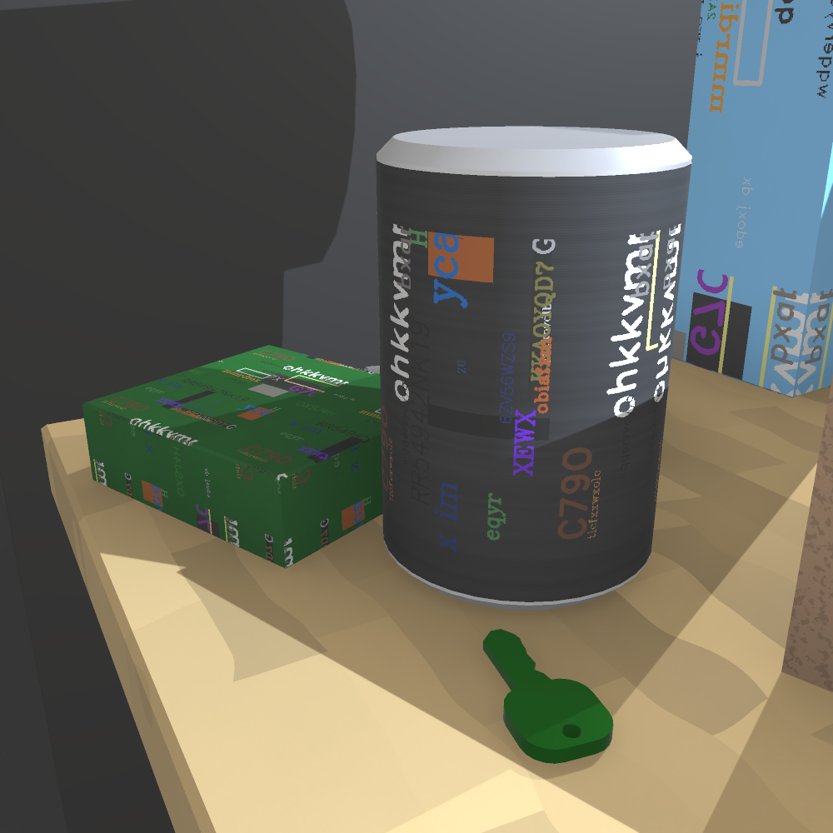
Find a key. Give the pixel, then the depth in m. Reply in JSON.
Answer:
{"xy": [546, 706], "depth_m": 0.187}

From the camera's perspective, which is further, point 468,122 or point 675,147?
point 468,122

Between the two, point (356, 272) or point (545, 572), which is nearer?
point (545, 572)

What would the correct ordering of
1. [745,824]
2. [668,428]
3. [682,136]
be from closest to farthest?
[745,824], [668,428], [682,136]

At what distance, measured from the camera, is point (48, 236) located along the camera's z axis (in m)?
0.570

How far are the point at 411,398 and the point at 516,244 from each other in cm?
4.6

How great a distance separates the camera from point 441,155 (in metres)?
0.192

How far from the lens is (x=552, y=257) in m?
0.190

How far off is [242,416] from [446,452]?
0.281 feet

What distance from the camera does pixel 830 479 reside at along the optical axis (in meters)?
0.184

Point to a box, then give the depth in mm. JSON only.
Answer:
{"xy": [248, 449], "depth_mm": 251}

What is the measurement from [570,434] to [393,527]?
0.058 meters

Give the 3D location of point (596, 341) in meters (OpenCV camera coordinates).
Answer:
(0.039, -0.016, 0.199)

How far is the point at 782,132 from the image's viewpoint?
34.5cm

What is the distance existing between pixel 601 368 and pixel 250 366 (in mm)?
153

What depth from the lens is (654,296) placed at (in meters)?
0.204

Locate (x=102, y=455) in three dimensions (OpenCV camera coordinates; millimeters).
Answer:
(-98, 12, 287)

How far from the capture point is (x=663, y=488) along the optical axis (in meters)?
0.290

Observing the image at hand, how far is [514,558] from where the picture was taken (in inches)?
8.53
